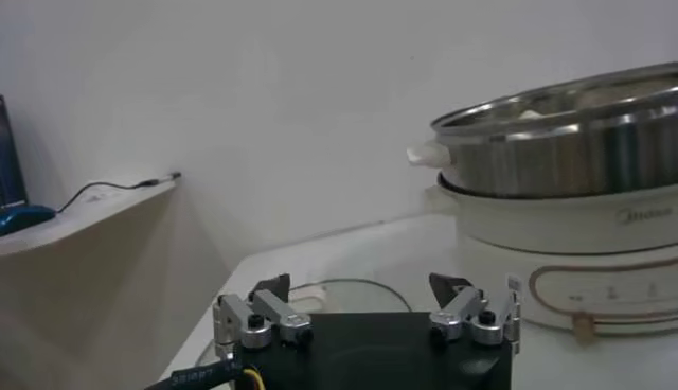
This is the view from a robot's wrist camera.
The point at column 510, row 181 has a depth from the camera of 31.9 cm.
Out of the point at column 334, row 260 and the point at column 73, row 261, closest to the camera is the point at column 334, row 260.
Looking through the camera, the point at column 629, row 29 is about 65.7 cm away.
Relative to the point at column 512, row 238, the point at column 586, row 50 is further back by 33.3 cm.
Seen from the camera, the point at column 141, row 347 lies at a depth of 88.7 cm.
